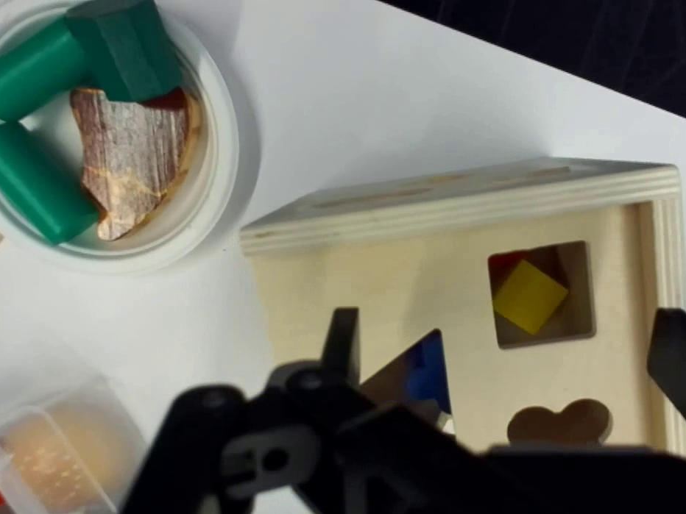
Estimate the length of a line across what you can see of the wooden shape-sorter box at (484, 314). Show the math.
Real size ≈ 14.0 cm
Opposite edges: (268, 327), (681, 304)
Apparent size = sqrt((681 - 268)^2 + (327 - 304)^2) = 414 px
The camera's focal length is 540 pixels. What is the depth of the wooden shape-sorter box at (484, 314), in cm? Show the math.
Distance = focal length * real size / apparent size = 540 * 14.0 / 414 = 18.3 cm
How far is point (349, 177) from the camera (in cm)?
30.7
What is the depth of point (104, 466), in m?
0.30
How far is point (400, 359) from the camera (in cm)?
19.4
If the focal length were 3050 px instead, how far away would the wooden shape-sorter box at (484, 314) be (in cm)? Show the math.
Distance = focal length * real size / apparent size = 3050 * 14.0 / 414 = 103.1 cm
